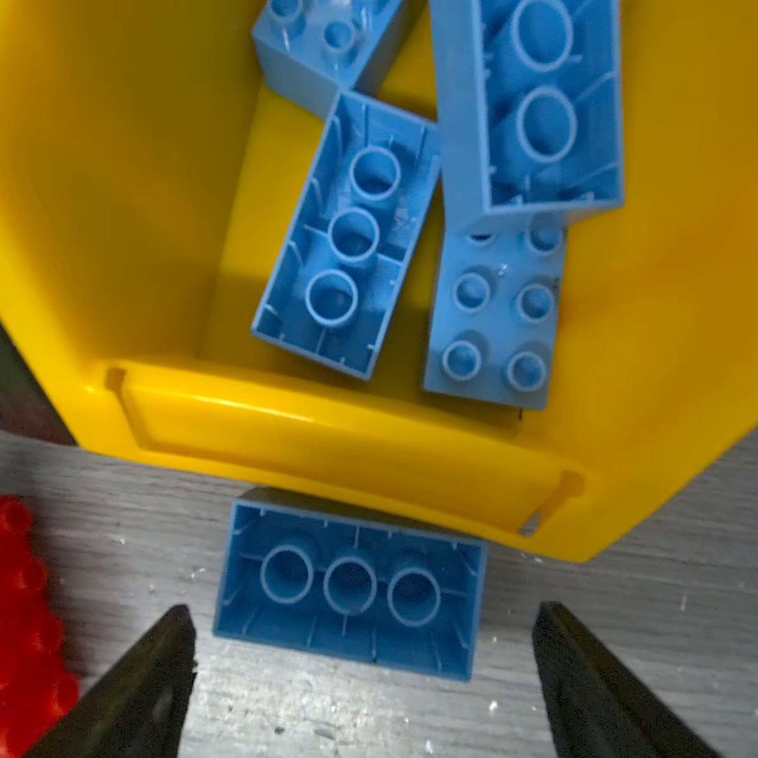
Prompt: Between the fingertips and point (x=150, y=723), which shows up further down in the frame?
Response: Point (x=150, y=723).

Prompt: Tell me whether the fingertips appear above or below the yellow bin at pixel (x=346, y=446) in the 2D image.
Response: Below.

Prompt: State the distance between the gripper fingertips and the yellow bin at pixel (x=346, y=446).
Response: 1.5 inches.

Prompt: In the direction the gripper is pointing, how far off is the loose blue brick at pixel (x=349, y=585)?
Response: 0.6 inches.

